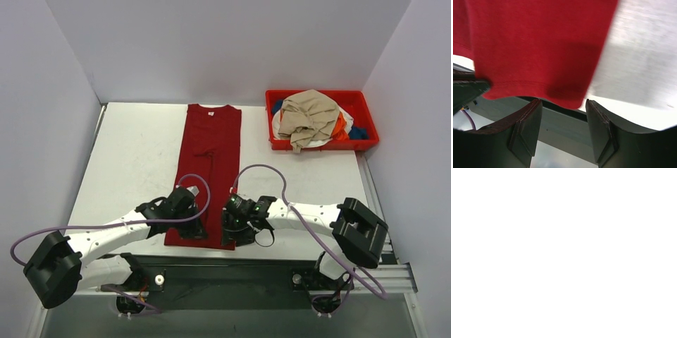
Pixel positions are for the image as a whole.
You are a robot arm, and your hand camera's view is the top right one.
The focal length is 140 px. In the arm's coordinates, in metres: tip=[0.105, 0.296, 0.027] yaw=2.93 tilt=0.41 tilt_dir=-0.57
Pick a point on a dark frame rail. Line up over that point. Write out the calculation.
Dark frame rail: at (558, 122)
Where the gripper would land: (564, 95)
Offset right in the image ≈ -0.017 m
Offset up in the image ≈ -0.089 m
Image right, in the arm's axes = (cos(yaw), sin(yaw)) = (cos(2.93), sin(2.93)) = (-0.978, 0.210)
Image up, in the arm's axes = (-sin(yaw), cos(yaw)) = (-0.210, -0.978)
Move = offset right × image right + offset up × image up = -0.017 × (-0.978, 0.210) + (-0.089) × (-0.210, -0.978) = (0.035, 0.083) m
Goal = tip + move = (0.105, 0.296) + (0.035, 0.083) = (0.140, 0.379) m
Length of the move = √(0.035² + 0.083²) = 0.090 m
Lined up before moving (within 0.02 m)? 0.090 ≥ 0.02, so no
